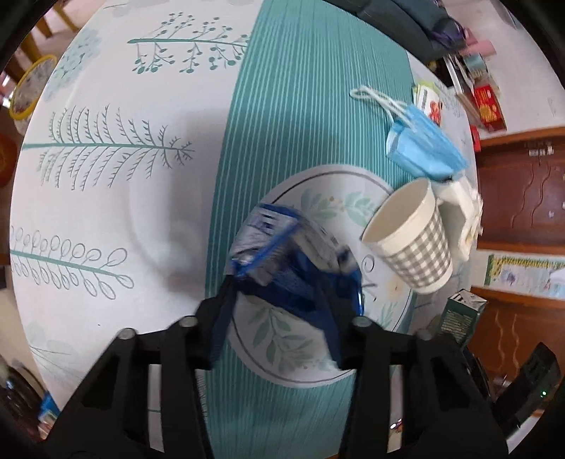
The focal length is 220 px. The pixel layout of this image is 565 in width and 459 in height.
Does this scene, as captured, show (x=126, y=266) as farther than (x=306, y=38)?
No

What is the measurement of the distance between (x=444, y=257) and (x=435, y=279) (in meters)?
0.02

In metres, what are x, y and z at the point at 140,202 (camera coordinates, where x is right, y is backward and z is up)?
(-0.097, -0.132, 0.015)

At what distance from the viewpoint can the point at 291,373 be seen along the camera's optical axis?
0.17 meters

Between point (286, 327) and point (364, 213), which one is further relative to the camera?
point (364, 213)

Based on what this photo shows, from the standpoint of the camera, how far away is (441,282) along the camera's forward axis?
168 millimetres

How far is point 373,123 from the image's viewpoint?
0.683ft

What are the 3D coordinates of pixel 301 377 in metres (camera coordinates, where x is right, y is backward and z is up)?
(0.024, -0.177, -0.153)

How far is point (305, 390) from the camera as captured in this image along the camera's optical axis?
0.589ft

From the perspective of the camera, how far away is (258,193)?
16.3cm

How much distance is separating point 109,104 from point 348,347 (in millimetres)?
222

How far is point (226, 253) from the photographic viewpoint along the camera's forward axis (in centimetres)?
15.4

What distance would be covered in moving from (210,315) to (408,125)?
0.24m

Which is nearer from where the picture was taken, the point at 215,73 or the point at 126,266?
the point at 126,266

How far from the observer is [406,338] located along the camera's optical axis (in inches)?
2.65

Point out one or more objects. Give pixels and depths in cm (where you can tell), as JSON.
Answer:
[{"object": "yellow-rimmed bin", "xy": [28, 88]}, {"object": "crumpled blue wrapper", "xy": [293, 261]}, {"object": "blue face mask", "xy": [424, 148], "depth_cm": 18.7}, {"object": "checked paper cup", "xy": [413, 244], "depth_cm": 15.4}]

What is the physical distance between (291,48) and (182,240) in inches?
8.45

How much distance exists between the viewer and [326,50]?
0.622 ft
